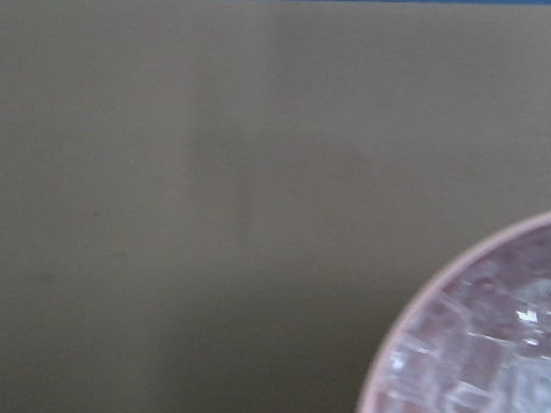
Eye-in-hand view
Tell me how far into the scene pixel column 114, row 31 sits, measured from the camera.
Approximately 33.3 centimetres
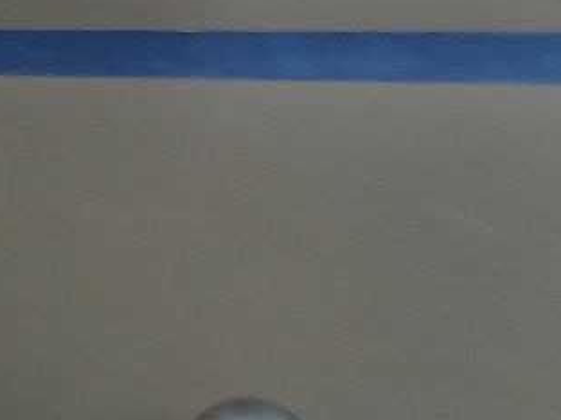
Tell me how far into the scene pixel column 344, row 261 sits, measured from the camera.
Approximately 16.7 centimetres
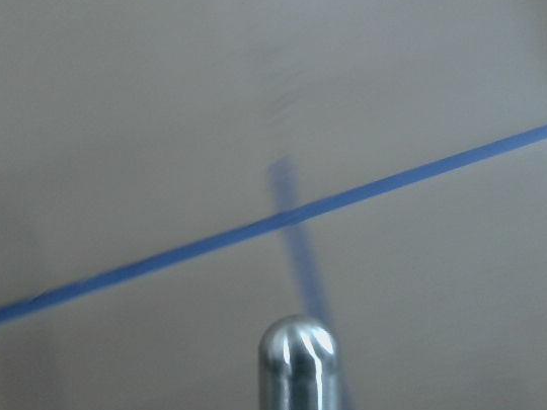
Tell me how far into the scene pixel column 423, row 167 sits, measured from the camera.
Approximately 41.5 centimetres
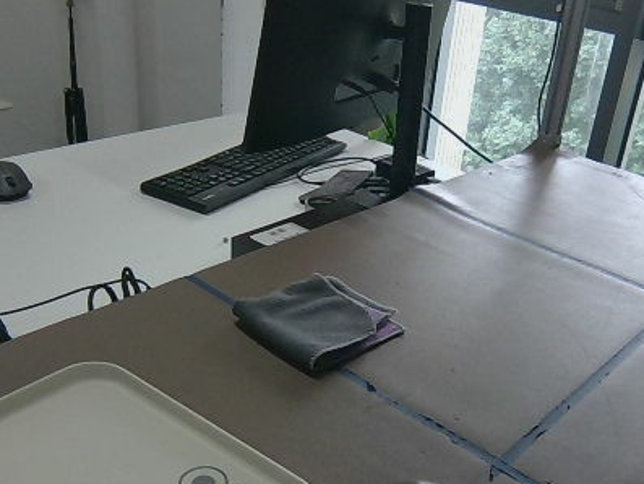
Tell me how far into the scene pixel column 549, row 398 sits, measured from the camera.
Approximately 66.4 centimetres
